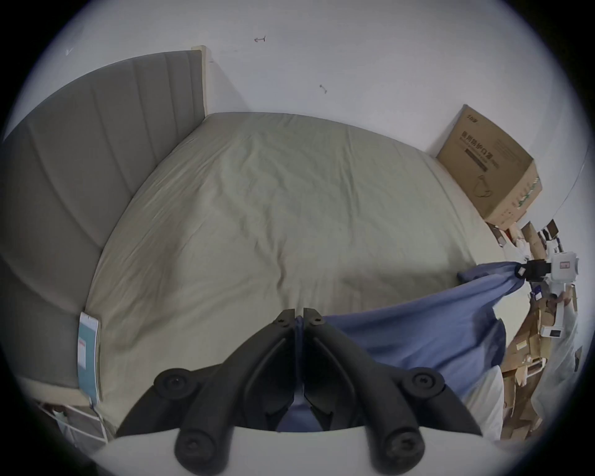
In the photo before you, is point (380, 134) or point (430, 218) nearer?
point (430, 218)

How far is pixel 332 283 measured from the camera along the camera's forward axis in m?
0.276

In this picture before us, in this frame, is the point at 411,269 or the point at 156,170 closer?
the point at 411,269

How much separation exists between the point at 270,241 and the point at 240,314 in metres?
0.131

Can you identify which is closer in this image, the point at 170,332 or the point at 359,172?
the point at 170,332

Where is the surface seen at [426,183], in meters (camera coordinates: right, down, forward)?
(0.530, -0.229, 0.578)

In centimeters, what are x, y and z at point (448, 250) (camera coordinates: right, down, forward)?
(42.0, 3.2, 37.5)

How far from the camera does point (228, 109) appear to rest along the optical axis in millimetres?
701

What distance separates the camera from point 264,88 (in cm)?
63.9

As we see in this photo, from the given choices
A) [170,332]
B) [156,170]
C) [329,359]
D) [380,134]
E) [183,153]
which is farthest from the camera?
[380,134]

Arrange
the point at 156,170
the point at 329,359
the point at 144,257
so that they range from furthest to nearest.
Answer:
the point at 156,170
the point at 144,257
the point at 329,359

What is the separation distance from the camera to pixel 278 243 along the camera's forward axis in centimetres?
30.1

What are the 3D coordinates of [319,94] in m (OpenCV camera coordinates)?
(0.105, -0.715, 0.676)

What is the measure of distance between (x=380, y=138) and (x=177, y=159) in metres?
0.923

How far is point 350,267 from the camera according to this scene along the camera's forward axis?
11.72 inches

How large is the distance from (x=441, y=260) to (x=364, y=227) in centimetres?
23.5

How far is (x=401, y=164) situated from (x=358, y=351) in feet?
2.552

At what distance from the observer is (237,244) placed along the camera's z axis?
0.286 m

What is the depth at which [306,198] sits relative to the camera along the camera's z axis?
1.238ft

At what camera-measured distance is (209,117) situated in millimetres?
647

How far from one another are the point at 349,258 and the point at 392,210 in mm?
215

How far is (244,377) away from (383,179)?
0.585m

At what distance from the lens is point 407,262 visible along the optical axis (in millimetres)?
327
